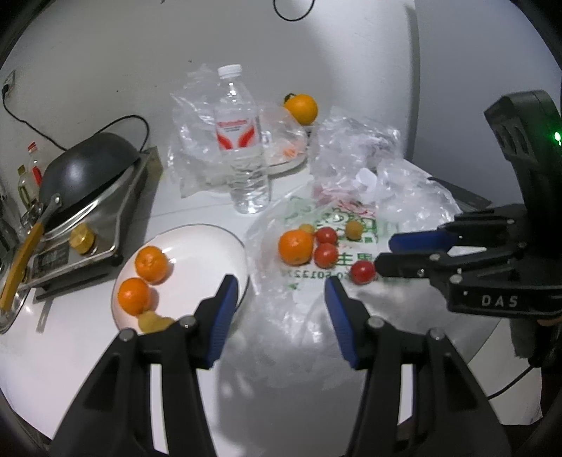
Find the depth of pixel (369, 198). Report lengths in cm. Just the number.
30.0
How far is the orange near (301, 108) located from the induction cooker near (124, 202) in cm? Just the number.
46.2
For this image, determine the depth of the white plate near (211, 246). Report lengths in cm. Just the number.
26.6
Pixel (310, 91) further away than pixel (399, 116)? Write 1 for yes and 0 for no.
0
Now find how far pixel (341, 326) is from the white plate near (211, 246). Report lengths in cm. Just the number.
21.5
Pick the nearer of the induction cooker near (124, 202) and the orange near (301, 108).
induction cooker
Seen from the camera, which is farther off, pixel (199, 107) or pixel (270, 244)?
pixel (199, 107)
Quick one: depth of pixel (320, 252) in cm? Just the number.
23.7
